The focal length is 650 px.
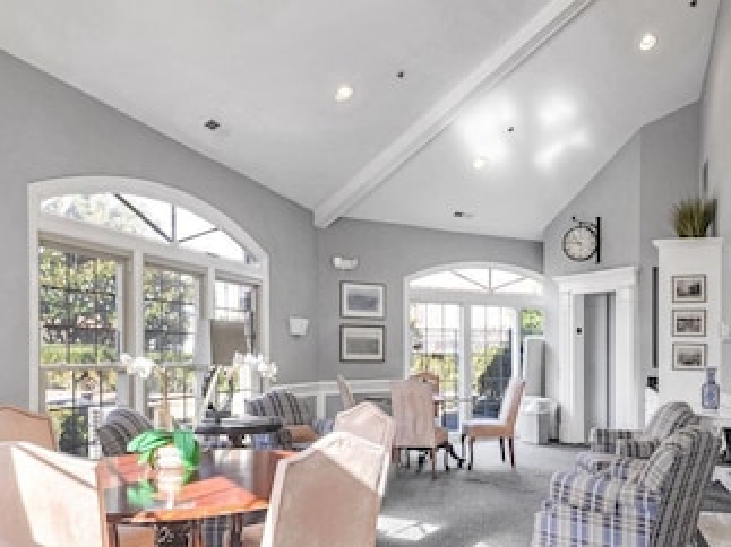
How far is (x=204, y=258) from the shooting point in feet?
18.8

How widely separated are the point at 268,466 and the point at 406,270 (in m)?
5.51

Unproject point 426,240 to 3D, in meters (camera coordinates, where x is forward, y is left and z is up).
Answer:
(8.35, -0.83, 0.40)

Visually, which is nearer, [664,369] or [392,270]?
[664,369]

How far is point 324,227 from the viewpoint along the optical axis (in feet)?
25.3

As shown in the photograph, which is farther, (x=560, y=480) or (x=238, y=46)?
(x=238, y=46)

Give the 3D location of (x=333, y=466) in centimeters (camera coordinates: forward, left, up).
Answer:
(198, 9, -60)

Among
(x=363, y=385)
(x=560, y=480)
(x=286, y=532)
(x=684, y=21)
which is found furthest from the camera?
(x=363, y=385)

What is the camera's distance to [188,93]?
15.8ft

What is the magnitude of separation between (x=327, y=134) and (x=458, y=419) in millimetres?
4281

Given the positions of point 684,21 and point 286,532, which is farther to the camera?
point 684,21

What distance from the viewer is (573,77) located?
604 cm

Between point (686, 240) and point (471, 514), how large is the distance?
323cm

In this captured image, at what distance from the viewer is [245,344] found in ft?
16.8

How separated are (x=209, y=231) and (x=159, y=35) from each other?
206 cm

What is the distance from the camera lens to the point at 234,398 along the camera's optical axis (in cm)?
590

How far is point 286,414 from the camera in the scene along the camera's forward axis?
575 centimetres

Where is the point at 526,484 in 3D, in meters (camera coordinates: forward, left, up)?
(5.56, -1.46, -1.91)

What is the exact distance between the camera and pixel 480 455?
7.05 metres

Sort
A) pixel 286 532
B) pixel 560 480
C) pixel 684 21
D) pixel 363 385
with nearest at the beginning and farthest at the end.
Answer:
pixel 286 532 < pixel 560 480 < pixel 684 21 < pixel 363 385

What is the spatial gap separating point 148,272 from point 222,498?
10.5ft

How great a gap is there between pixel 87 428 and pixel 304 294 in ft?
10.3

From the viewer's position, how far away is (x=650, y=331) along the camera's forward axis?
6.57 metres
